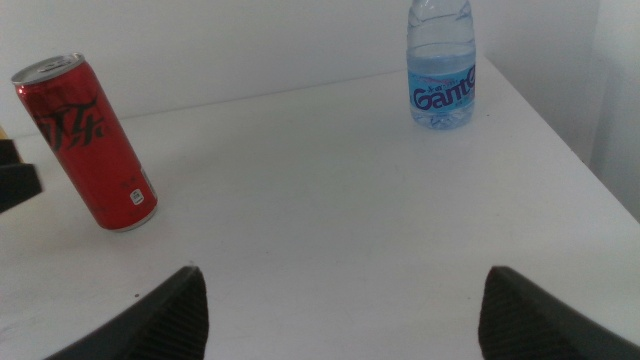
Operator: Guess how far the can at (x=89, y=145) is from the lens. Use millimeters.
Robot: 366
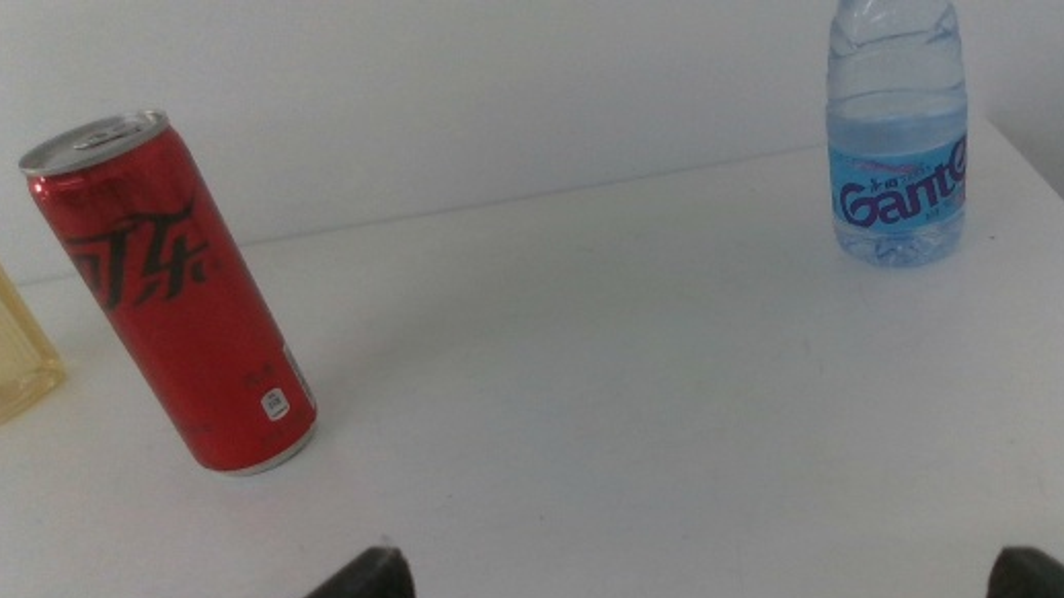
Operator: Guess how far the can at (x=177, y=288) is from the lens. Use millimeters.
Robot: 367
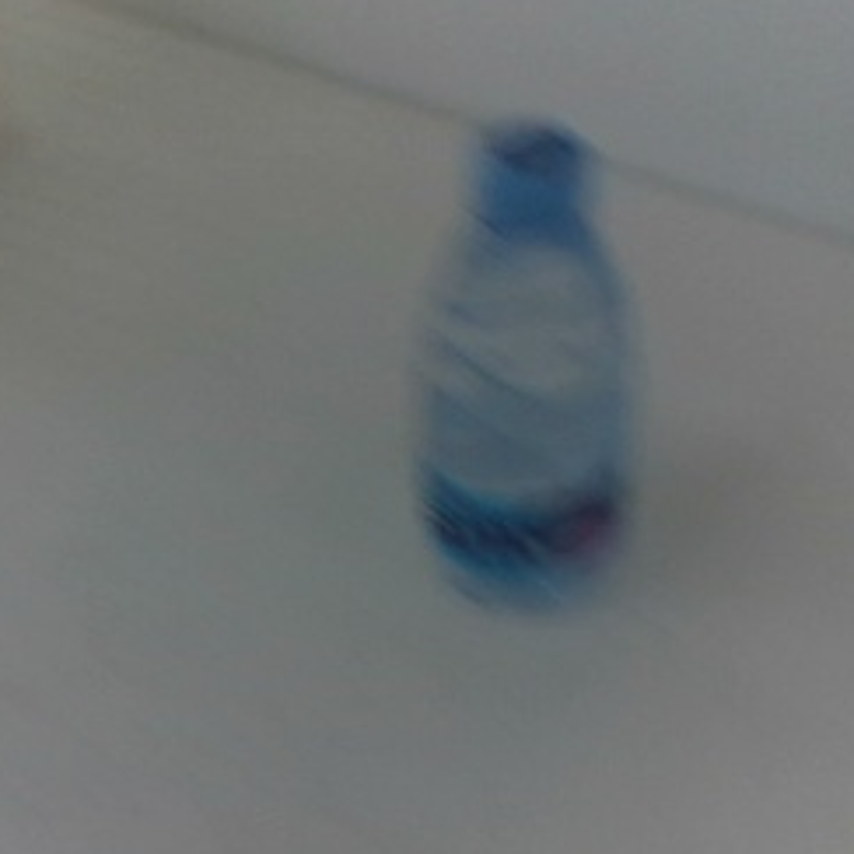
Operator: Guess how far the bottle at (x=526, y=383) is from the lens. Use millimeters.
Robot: 448
